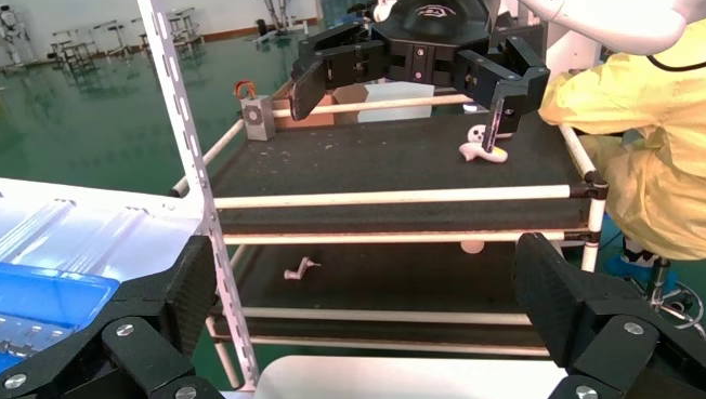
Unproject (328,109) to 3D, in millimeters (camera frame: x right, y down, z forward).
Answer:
(-92, -332, 1769)

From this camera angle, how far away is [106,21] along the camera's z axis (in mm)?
6065

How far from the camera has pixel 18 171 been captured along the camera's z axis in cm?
382.4

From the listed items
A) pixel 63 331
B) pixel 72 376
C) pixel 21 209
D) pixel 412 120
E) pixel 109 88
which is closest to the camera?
pixel 72 376

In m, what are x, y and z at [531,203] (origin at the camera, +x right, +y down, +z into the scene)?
(0.425, 0.011, 1.143)

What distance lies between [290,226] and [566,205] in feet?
2.251

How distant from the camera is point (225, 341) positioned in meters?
1.457

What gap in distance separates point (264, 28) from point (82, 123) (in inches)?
104.24

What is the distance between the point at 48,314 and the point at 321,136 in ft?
4.265

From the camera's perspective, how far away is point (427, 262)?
61.59 inches

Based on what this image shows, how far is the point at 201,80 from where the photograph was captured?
5041 mm

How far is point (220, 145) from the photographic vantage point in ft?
5.121

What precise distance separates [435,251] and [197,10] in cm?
575.6

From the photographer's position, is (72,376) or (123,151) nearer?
(72,376)

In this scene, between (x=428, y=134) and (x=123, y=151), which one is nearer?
(x=428, y=134)

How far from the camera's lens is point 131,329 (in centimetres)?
10.3

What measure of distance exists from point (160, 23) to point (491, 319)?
1117 millimetres

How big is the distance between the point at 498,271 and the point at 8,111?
5535 mm

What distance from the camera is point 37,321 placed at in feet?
1.508

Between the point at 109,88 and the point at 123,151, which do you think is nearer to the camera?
the point at 123,151

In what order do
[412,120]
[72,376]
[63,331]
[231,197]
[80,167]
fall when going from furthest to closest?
[80,167] → [412,120] → [231,197] → [63,331] → [72,376]

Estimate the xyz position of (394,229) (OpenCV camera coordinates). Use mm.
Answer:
(106, 79, 1211)

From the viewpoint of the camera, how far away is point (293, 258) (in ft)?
5.362
